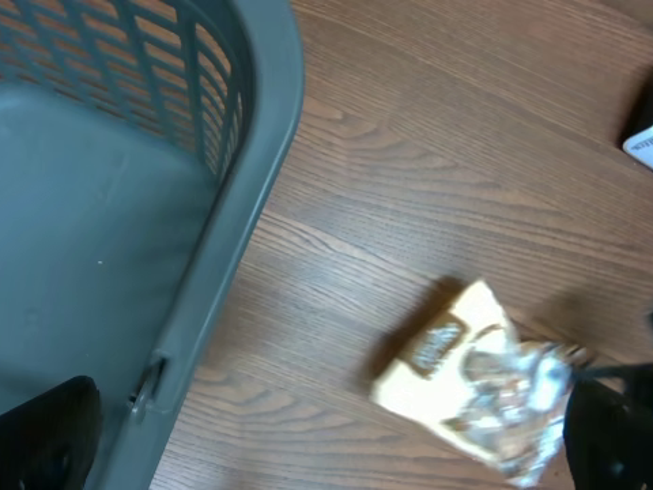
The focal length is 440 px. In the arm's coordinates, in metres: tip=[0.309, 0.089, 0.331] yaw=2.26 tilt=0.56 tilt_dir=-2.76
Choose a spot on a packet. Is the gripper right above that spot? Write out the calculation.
Packet: at (478, 383)
Where the gripper would land: (261, 307)
Error right in the picture ≈ 0.204 m
Error up in the picture ≈ -0.071 m
Picture right, in the arm's axes = (cos(yaw), sin(yaw)) = (cos(2.26), sin(2.26)) = (-0.636, 0.772)
Picture up, in the arm's axes = (-sin(yaw), cos(yaw)) = (-0.772, -0.636)
Move = error right × picture right + error up × picture up = 0.204 × (-0.636, 0.772) + (-0.071) × (-0.772, -0.636) = (-0.075, 0.203) m
Target = tip + move = (0.309, 0.089) + (-0.075, 0.203) = (0.234, 0.292) m
Length of the move = √((-0.075)² + 0.203²) = 0.216 m
Lined up (within 0.02 m)? 0.216 ≥ 0.02, so no
